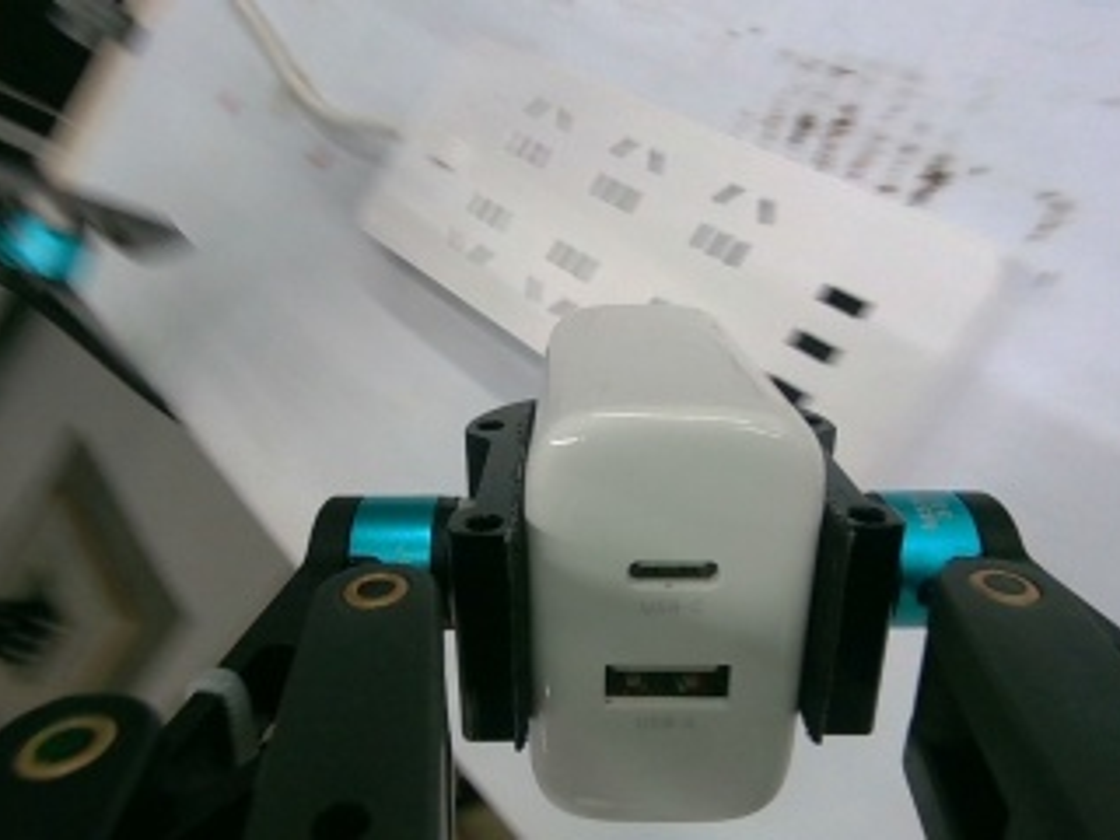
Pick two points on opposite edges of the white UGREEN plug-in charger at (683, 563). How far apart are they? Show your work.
Real size ≈ 3.0 cm
Edge pixels: (530, 563), (813, 563)
Apparent size = 813 - 530 = 283 px
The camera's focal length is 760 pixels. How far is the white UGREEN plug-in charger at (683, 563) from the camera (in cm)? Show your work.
Distance from the camera = focal length × real size / apparent size = 760 × 3.0 / 283 = 8.1 cm
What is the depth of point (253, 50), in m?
0.406
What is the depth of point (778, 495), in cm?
7.7
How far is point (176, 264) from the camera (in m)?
0.397
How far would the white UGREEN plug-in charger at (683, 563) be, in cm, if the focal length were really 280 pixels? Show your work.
Distance from the camera = focal length × real size / apparent size = 280 × 3.0 / 283 = 3.0 cm
